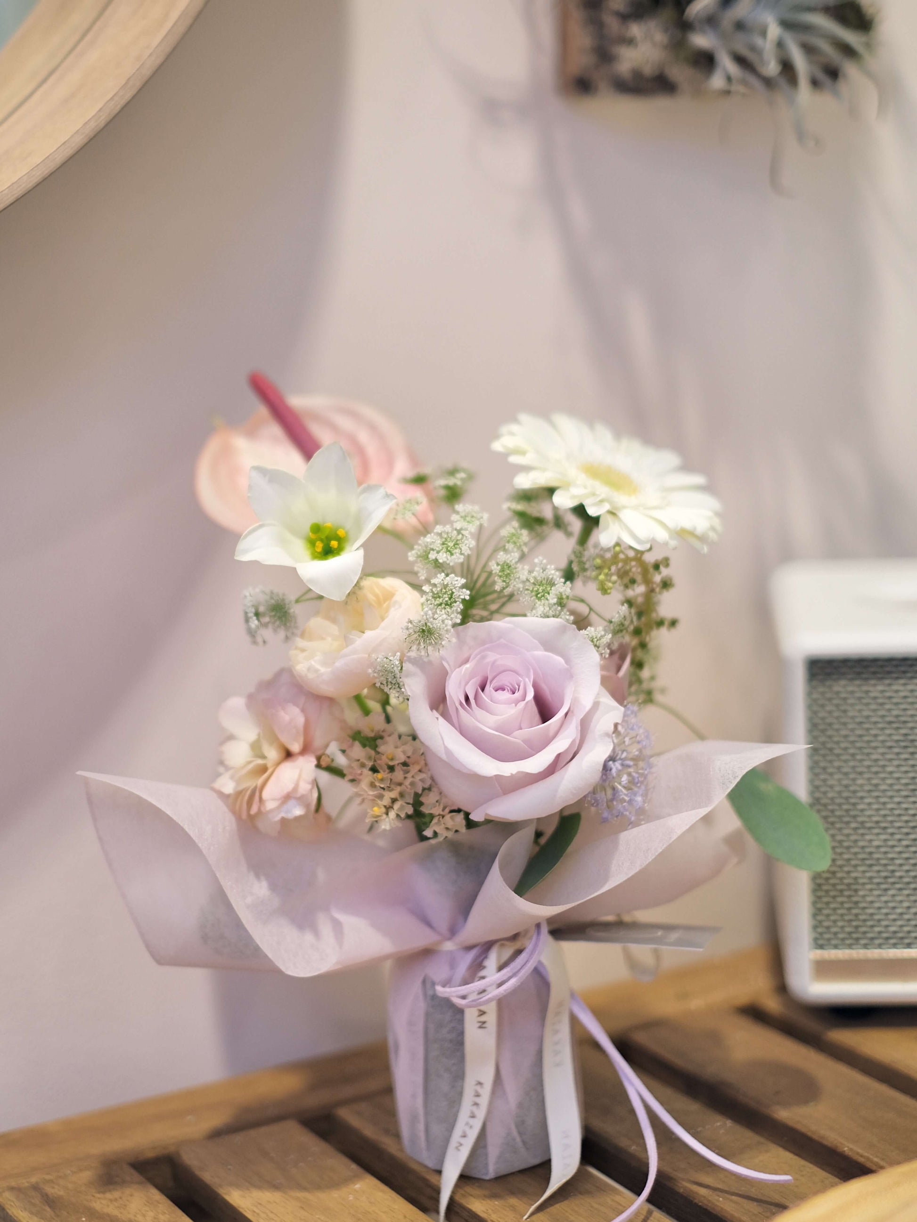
Can I get the width of the grey kraft paper wrap? Round it.
Answer: 6 centimeters
Measure the width of the lavender rose from the image. Round it.
Answer: 8 centimeters
wondering how long the grey kraft paper wrap is
Round it.
Answer: 9 centimeters
how far is it the white gerbera daisy @ x=613, y=480 to the lavender rose @ x=512, y=716
Round it.
Answer: 12 centimeters
I want to know how far the white wrapping paper @ x=394, y=874 is from the grey kraft paper wrap @ x=445, y=1068. Round it.
Answer: 8 centimeters
distance from camera to the white wrapping paper? Round it.
Answer: 69 centimeters
